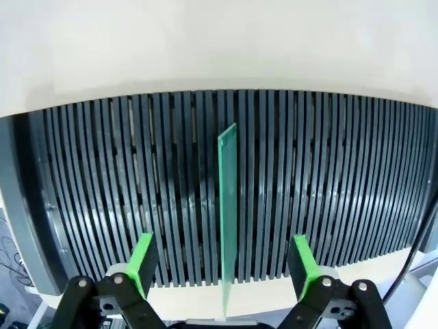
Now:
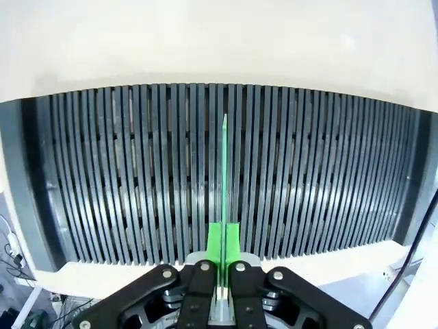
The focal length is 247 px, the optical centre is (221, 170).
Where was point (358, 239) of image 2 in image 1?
[378, 249]
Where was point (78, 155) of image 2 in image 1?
[76, 173]
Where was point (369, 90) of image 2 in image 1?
[387, 90]
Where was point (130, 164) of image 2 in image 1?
[133, 181]
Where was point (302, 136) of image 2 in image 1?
[321, 143]
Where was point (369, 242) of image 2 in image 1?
[389, 251]
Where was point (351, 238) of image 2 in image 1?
[372, 248]
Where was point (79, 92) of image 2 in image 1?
[74, 105]
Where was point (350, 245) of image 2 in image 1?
[370, 256]
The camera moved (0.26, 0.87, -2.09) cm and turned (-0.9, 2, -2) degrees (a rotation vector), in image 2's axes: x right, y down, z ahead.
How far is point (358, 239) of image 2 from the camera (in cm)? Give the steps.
In image 1: (378, 249)
Lens distortion: too large to triangulate
Depth ≈ 26.7 cm
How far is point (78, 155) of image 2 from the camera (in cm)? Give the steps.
In image 1: (76, 173)
Lens distortion: too large to triangulate
Depth ≈ 19.6 cm
